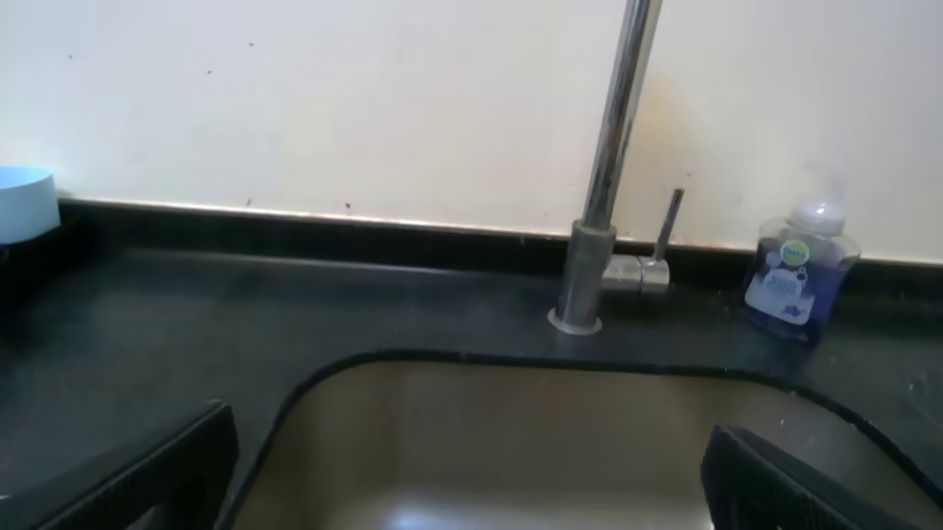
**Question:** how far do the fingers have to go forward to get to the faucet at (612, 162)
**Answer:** roughly 11.4 inches

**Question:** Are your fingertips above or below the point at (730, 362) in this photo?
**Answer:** below

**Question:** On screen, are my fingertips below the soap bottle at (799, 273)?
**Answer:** yes

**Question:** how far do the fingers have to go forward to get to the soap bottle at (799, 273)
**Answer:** roughly 12.3 inches

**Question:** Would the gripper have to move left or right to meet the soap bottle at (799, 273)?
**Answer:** right

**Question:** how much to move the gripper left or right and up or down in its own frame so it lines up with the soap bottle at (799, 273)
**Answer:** 11.4 inches to the right / 5.1 inches down

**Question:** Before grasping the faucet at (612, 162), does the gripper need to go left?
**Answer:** no

